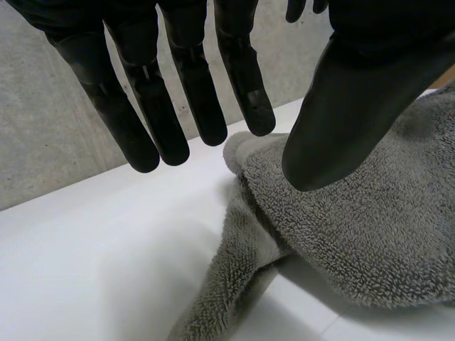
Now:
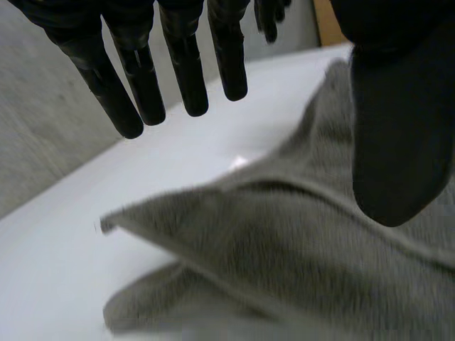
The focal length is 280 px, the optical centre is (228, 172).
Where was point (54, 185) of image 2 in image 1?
[94, 176]
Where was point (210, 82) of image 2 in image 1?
[280, 105]
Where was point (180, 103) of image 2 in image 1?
[244, 120]
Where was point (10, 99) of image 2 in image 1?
[76, 79]
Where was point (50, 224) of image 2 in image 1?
[73, 218]
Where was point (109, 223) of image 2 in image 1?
moved
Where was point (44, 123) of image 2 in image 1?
hidden
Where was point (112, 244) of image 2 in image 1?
[129, 265]
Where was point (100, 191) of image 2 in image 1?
[137, 194]
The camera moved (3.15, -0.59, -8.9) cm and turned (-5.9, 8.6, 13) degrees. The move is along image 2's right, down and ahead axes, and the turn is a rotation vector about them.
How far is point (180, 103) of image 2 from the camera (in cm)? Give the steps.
Same point in image 1: (244, 120)
Lens distortion: small
With the camera's turn undone = (244, 120) rotated by (5.9, -8.6, -13) degrees = (186, 92)
Disparity in y = 92 - 103 = -11 px
Pixels from centre = 92 - 172 = -80 px
Depth = (focal length × move down - pixels from centre × move ahead) / disparity = (280 × (-0.59) - (-80) × (-8.9)) / (-11) = (-165.2 - 712) / (-11) = -877.2 / (-11) = 79.7 cm
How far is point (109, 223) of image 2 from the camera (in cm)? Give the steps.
Same point in image 1: it moved, so can't triangulate
Depth ≈ 18.8 cm
